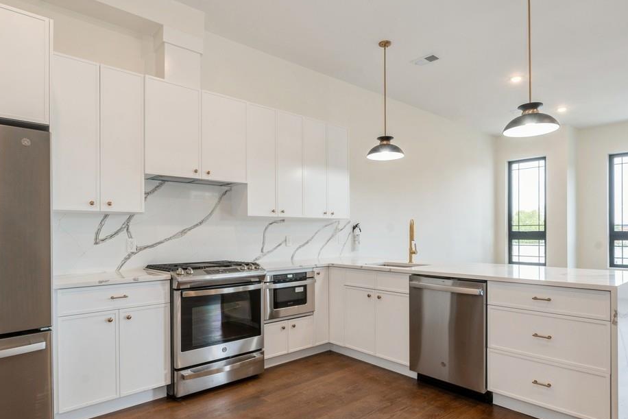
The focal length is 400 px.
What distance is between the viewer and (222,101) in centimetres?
351

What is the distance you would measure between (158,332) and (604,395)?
2.86 metres

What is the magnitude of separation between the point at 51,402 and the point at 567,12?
15.7 ft

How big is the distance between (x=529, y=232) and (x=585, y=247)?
971mm

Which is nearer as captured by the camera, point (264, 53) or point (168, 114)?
point (168, 114)

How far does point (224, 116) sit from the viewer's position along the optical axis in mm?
3503

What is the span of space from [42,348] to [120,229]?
119 cm

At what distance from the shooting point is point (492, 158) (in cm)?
803

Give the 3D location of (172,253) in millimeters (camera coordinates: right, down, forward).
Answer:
(-1262, 403, 3475)

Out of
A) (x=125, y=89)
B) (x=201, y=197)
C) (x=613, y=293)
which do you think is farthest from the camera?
(x=201, y=197)

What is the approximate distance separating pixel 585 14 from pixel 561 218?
4.50 metres

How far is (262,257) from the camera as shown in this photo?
164 inches

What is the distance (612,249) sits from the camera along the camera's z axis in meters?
7.32

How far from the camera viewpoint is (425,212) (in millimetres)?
6333

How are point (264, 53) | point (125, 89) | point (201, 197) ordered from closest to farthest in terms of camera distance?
1. point (125, 89)
2. point (201, 197)
3. point (264, 53)

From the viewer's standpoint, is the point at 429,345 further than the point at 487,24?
No

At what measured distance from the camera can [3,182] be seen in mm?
2069

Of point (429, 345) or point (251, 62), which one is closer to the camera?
point (429, 345)

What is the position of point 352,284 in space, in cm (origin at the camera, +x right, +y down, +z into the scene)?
(36, 75, 387)

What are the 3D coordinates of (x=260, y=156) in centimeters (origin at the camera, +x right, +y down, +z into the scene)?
(-51, -47, 375)

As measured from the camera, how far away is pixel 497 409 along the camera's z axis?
2778 mm

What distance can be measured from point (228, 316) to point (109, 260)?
3.42ft

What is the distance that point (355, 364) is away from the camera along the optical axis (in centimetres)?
373
